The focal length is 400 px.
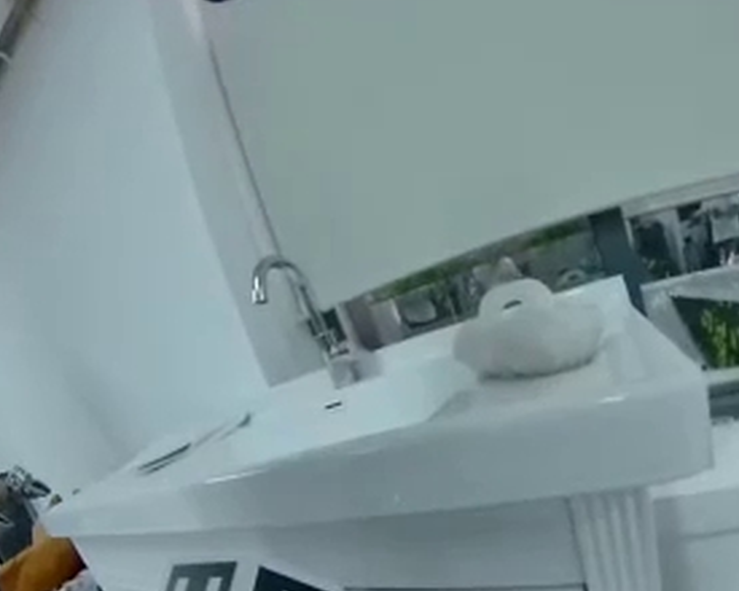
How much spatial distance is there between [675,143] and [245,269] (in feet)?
3.174

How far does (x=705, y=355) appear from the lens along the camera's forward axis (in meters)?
1.181

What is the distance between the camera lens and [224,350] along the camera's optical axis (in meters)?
1.009

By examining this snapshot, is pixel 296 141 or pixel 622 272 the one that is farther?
pixel 296 141

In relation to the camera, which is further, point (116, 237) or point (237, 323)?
point (116, 237)

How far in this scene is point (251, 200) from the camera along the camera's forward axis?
1.140m

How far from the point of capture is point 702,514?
19.57 inches

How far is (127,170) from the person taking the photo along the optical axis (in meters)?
1.127

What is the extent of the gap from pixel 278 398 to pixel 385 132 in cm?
64.0

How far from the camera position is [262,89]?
109.8 centimetres

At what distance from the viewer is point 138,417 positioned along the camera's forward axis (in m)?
1.281

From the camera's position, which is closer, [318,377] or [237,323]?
[318,377]

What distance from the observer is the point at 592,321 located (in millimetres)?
351

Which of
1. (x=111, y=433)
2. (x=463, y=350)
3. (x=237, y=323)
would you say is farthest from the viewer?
(x=111, y=433)

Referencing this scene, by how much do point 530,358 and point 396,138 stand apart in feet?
2.330

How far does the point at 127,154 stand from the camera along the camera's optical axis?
1119 millimetres

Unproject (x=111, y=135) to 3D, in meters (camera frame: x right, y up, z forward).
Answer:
(-0.741, 0.495, 1.154)

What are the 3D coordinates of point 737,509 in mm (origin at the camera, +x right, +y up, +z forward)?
(648, -330, 464)

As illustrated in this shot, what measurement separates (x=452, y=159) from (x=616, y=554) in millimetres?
818

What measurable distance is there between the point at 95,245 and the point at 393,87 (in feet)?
3.284

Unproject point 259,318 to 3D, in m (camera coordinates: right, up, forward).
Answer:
(-0.270, -0.049, 1.019)

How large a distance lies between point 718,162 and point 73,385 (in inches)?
83.79

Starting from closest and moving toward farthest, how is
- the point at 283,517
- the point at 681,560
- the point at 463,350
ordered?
the point at 283,517, the point at 463,350, the point at 681,560
